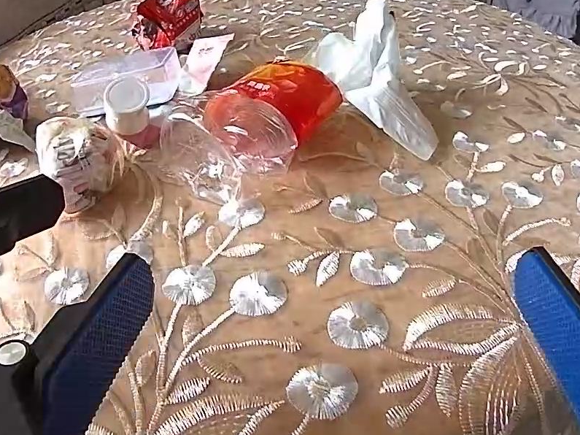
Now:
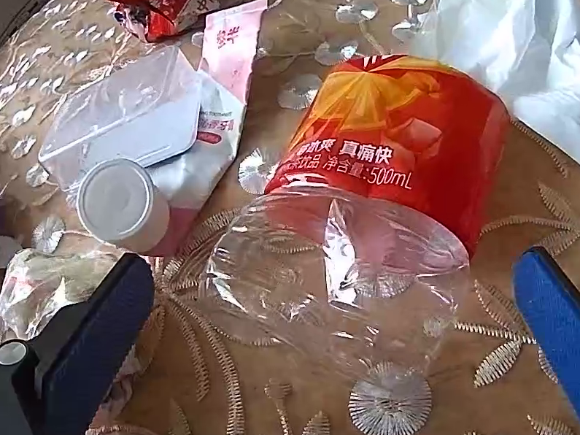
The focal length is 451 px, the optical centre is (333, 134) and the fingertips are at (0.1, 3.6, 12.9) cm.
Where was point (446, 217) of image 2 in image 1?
[288, 117]
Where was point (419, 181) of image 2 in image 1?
[280, 100]
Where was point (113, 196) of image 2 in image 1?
[125, 93]
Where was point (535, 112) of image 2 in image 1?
[356, 97]
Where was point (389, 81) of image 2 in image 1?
[280, 67]
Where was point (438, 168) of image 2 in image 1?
[292, 99]
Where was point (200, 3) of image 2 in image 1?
[191, 36]
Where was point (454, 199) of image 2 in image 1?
[297, 117]
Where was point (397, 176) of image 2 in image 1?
[270, 95]
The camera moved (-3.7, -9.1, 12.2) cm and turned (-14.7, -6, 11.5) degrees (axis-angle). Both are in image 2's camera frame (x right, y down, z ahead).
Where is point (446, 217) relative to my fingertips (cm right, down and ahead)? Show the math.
In image 1: (288, 117)
Lens distortion: small
With the camera's turn undone = (288, 117) rotated by (14.7, 6, -11.5) degrees = (320, 4)
Disparity in y = 4 - 217 = -213 px
Pixels from centre = 4 - 134 = -130 px
Depth = (focal length * move down - pixels from centre * move ahead) / disparity = (451 * (-9.1) - (-130) * 12.2) / (-213) = (-4104.1 - (-1586)) / (-213) = -2518.1 / (-213) = 11.8 cm
Right of the camera = (x - centre x) * depth / focal length = (446 - 333) * 11.8 / 451 = 3.0 cm
Down from the camera = (y - centre y) * depth / focal length = (217 - 134) * 11.8 / 451 = 2.2 cm
From the fingertips = (right, down, depth) - fingertips = (3.0, 2.2, 11.8) - (0.1, 3.6, 12.9) = (2.9, -1.4, -1.1) cm
Between the fingers? maybe
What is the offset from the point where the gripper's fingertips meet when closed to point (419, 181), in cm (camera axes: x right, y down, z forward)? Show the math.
In image 1: (280, 100)
Lens distortion: small
With the camera's turn undone = (280, 100) rotated by (14.7, 6, -11.5) degrees = (308, -13)
Disparity in y = -13 - 181 = -194 px
Pixels from centre = -13 - 134 = -147 px
Depth = (focal length * move down - pixels from centre * move ahead) / disparity = (451 * (-9.1) - (-147) * 12.2) / (-194) = (-4104.1 - (-1793.4)) / (-194) = -2310.7 / (-194) = 11.9 cm
Right of the camera = (x - centre x) * depth / focal length = (419 - 333) * 11.9 / 451 = 2.3 cm
Down from the camera = (y - centre y) * depth / focal length = (181 - 134) * 11.9 / 451 = 1.2 cm
From the fingertips = (right, down, depth) - fingertips = (2.3, 1.2, 11.9) - (0.1, 3.6, 12.9) = (2.2, -2.4, -1.0) cm
Between the fingers? no
